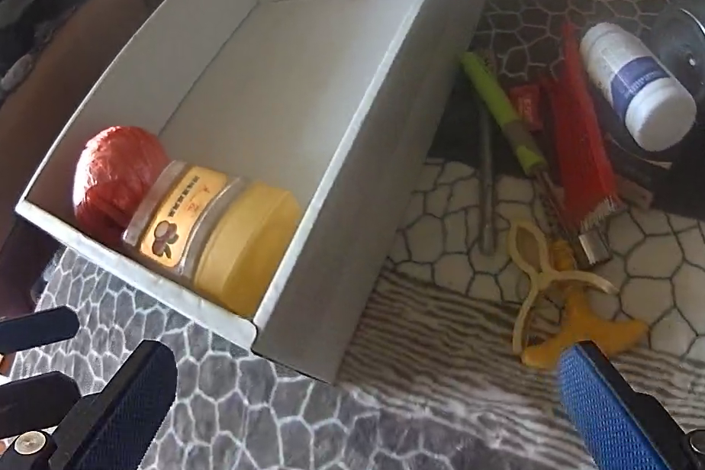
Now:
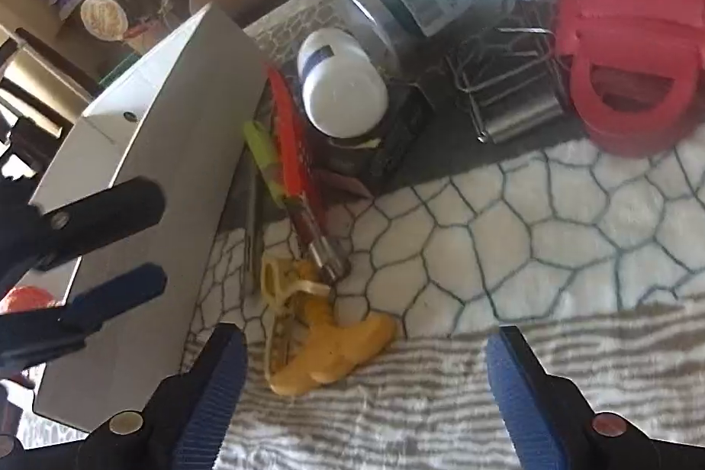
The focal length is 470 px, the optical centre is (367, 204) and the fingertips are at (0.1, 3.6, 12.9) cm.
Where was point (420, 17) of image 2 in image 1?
out of view
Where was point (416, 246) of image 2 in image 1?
[667, 271]
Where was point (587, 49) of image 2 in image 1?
out of view
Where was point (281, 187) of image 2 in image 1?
[537, 157]
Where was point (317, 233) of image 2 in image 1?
[584, 223]
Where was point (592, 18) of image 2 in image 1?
out of view
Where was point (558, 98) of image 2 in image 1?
out of view
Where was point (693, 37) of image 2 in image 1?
out of view
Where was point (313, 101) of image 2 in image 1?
[647, 117]
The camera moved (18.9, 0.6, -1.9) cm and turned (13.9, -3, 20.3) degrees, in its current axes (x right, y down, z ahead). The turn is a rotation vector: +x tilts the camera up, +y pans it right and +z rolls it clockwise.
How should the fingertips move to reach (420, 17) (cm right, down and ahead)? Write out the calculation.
In image 1: out of view, so can't triangulate
Depth by eye ~ 24.6 cm
Right of the camera ~ 3.0 cm
Down from the camera ~ -10.4 cm
Offset = (right, down, depth) - fingertips = (3.0, -10.4, 24.6) - (0.1, 3.6, 12.9) = (2.9, -14.0, 11.7) cm
Between the fingers? no
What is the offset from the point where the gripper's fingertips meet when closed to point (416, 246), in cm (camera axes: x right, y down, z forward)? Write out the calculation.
In image 1: (667, 271)
Lens distortion: too large to triangulate
Depth by eye ~ 25.0 cm
Right of the camera = (x - centre x) * depth / focal length = (416 - 367) * 25.0 / 470 = 2.6 cm
Down from the camera = (y - centre y) * depth / focal length = (246 - 204) * 25.0 / 470 = 2.2 cm
Offset = (right, down, depth) - fingertips = (2.6, 2.2, 25.0) - (0.1, 3.6, 12.9) = (2.5, -1.4, 12.1) cm
Between the fingers? no
